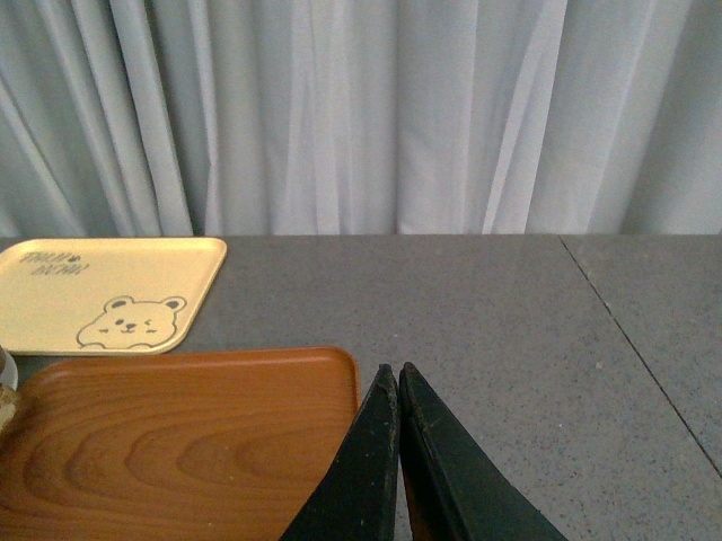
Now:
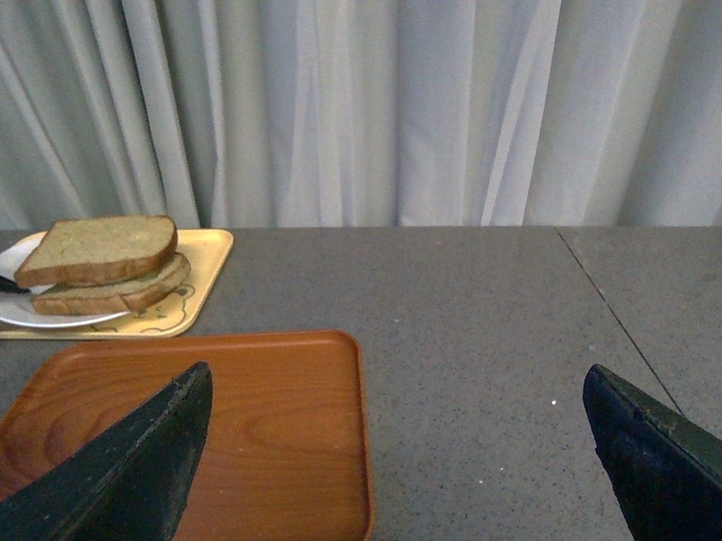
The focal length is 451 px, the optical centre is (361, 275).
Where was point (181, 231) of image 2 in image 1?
[173, 239]
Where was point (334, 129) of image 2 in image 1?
[331, 134]
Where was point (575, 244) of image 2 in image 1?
[580, 253]
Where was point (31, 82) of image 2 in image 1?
[15, 85]
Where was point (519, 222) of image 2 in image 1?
[522, 230]
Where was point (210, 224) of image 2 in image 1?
[203, 232]
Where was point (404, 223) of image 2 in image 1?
[403, 231]
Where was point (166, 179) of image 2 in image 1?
[157, 186]
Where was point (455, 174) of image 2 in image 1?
[456, 181]
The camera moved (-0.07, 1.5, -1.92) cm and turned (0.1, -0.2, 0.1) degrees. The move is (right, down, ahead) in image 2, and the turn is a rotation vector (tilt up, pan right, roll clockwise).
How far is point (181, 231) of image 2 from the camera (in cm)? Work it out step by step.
In image 1: (173, 239)
Lens distortion: small
Corrected for the turn = (173, 239) rotated by (-0.1, 0.2, -0.1) degrees = (175, 240)
Disparity in y = 240 - 231 = 9 px, too small to triangulate
Depth ≈ 66.5 cm
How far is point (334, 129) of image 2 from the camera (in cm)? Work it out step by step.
In image 1: (331, 134)
Lens distortion: small
Corrected for the turn = (331, 134) rotated by (-0.1, 0.2, -0.1) degrees = (332, 135)
Disparity in y = 135 - 129 = 6 px, too small to triangulate
Depth ≈ 59.4 cm
